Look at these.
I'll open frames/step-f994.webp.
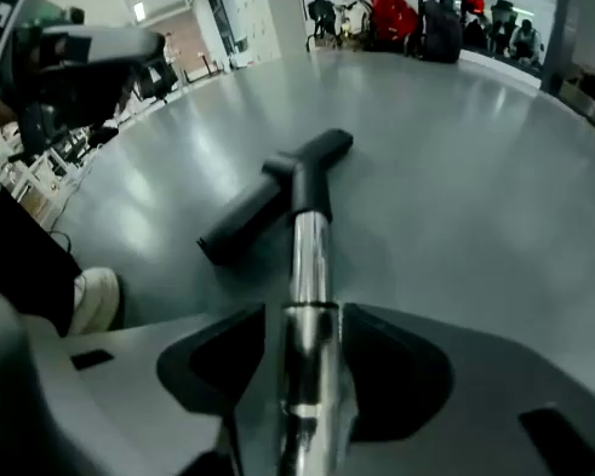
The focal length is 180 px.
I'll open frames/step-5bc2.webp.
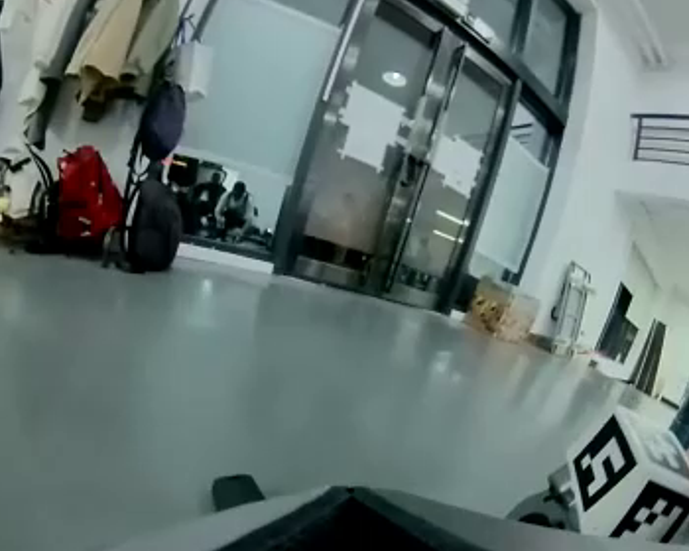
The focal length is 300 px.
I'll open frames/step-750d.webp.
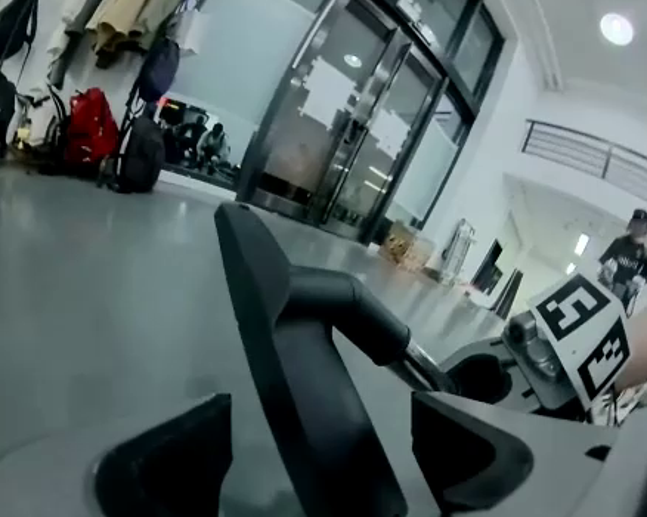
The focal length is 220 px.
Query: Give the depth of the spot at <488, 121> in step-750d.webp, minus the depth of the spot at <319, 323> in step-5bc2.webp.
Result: 1501 mm
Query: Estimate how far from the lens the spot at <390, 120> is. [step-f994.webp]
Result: Roughly 300 mm
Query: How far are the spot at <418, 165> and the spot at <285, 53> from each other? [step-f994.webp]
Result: Roughly 2468 mm
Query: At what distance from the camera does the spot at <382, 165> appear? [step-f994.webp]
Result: Roughly 238 mm
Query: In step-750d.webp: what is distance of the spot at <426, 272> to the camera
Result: Roughly 3390 mm
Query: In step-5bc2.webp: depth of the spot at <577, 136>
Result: Roughly 2792 mm
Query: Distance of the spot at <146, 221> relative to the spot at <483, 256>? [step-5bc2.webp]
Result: Roughly 2877 mm
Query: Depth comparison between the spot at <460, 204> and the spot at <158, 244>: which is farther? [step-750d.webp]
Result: The spot at <460, 204>
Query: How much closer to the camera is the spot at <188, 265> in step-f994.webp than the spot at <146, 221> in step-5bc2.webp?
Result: 957 mm
